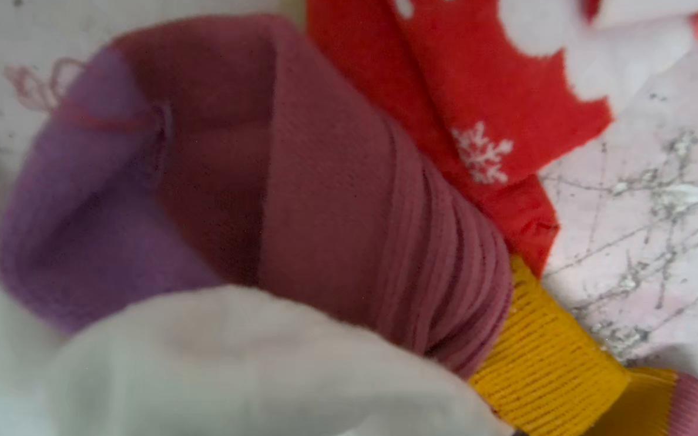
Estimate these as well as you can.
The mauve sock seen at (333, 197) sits 3.0 in from the camera.
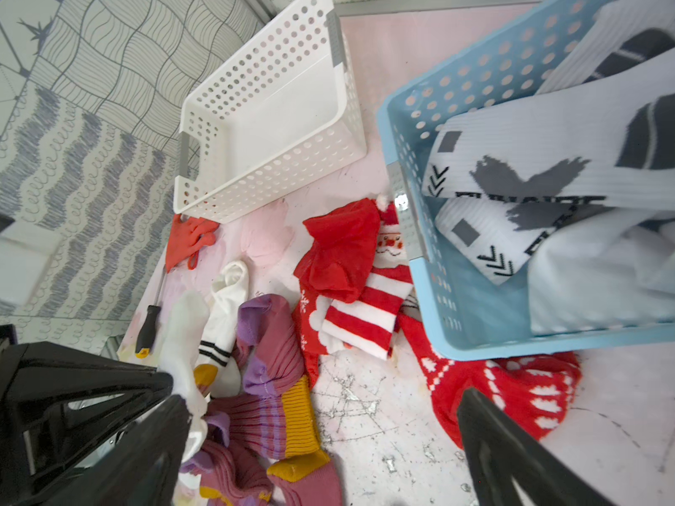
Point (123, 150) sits 18.9 in from the camera.
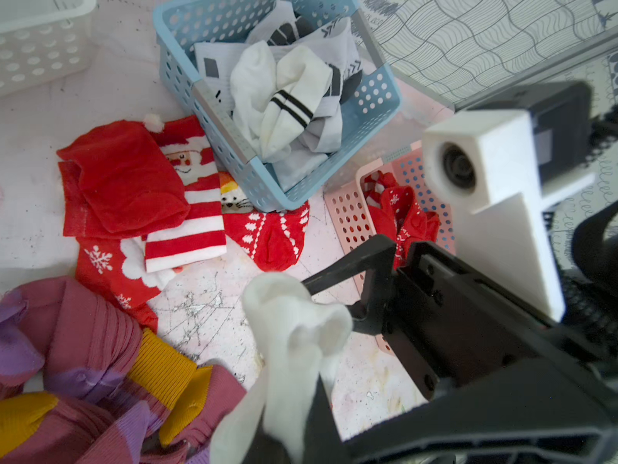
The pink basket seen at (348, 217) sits 15.0 in from the camera.
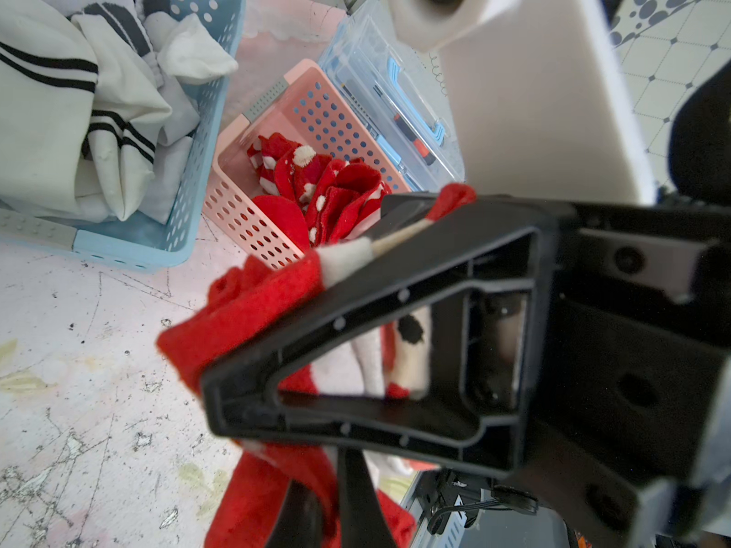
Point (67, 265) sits 8.5 in from the camera.
